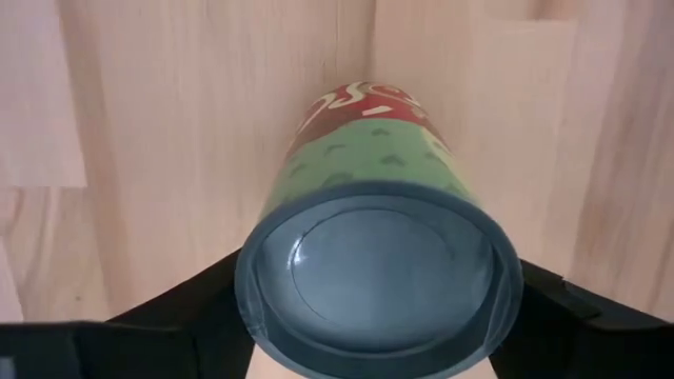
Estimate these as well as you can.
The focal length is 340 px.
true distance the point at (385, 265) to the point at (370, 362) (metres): 0.03
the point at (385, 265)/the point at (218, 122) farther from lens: point at (218, 122)
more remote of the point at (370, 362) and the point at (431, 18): point at (431, 18)
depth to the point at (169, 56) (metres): 0.15
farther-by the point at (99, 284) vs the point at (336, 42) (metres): 0.02
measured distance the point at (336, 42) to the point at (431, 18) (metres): 0.04
